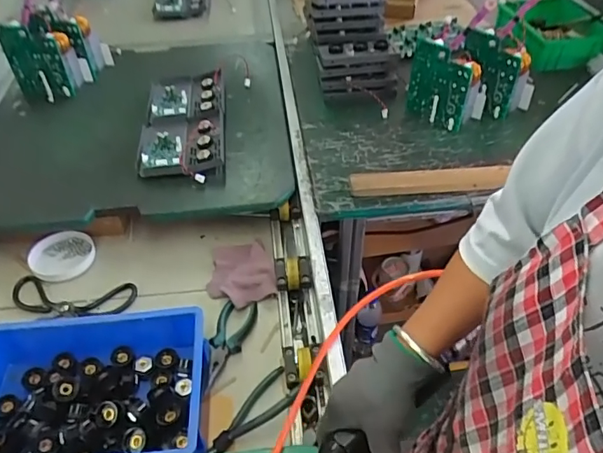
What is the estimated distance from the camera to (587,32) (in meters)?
1.119

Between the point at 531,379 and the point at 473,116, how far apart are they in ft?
2.606

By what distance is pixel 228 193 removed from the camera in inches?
32.93

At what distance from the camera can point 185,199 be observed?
82.2cm

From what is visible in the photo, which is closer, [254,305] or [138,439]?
[138,439]

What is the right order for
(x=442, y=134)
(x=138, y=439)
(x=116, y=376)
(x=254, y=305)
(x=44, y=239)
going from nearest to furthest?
(x=138, y=439), (x=116, y=376), (x=254, y=305), (x=44, y=239), (x=442, y=134)

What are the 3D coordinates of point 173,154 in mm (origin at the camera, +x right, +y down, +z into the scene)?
(-219, -124, 851)

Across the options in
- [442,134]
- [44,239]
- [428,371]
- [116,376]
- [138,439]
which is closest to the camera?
[428,371]

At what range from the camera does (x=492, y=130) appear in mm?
941

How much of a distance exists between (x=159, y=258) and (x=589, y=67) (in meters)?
1.020

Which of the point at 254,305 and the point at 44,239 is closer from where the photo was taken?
the point at 254,305

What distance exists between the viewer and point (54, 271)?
80.4cm

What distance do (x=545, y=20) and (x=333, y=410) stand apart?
115.3cm

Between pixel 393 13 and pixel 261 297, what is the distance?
927 millimetres

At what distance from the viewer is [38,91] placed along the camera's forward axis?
39.79 inches

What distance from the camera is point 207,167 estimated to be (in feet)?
2.742

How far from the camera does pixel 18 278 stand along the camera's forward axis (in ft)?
2.617

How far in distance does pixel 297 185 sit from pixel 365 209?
0.434 feet

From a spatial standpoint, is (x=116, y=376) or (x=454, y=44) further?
(x=454, y=44)

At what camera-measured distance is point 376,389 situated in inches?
17.37

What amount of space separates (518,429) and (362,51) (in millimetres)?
840

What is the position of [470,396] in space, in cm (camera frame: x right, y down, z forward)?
(10.8, 10.8, 31.6)

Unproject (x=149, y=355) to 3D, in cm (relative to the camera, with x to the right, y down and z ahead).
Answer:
(-21.7, 18.4, 70.8)
